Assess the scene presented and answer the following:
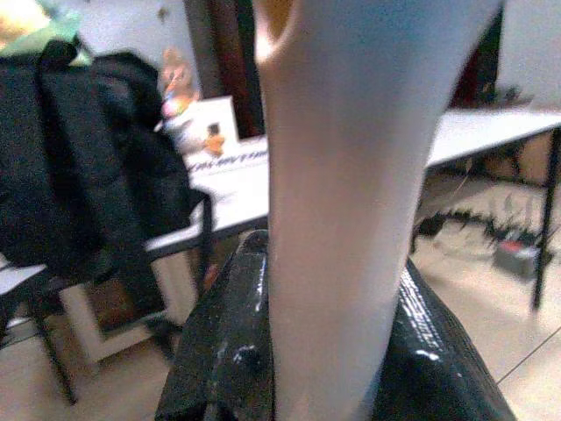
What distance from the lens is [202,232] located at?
0.539 m

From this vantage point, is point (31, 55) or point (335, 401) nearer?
point (335, 401)

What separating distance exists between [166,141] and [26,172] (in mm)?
208

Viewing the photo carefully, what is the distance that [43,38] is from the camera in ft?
1.222

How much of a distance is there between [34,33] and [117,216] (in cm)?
20.4

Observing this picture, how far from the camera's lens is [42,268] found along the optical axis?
0.483 meters

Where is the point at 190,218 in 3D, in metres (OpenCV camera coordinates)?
(-0.147, 0.017, 0.570)

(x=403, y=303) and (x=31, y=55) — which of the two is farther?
(x=31, y=55)

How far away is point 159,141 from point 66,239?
191mm

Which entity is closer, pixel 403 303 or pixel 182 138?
pixel 403 303

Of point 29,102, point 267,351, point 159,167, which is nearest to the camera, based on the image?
point 267,351

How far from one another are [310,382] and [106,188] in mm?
400

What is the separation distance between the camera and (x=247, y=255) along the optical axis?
6.9 cm

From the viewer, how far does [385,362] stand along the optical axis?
0.059m

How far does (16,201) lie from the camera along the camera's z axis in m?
0.367

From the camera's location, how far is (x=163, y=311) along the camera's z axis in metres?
0.485

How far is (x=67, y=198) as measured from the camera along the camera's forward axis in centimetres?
39.3

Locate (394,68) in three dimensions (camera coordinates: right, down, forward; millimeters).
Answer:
(17, -21, 54)

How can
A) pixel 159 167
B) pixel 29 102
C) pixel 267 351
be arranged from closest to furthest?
pixel 267 351, pixel 29 102, pixel 159 167

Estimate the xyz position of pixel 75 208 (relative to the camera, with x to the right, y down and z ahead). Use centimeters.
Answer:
(-23.4, 0.0, 40.2)

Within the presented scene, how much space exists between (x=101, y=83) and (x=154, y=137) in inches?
4.58

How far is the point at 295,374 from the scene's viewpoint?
62 millimetres

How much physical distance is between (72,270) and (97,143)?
0.524 feet
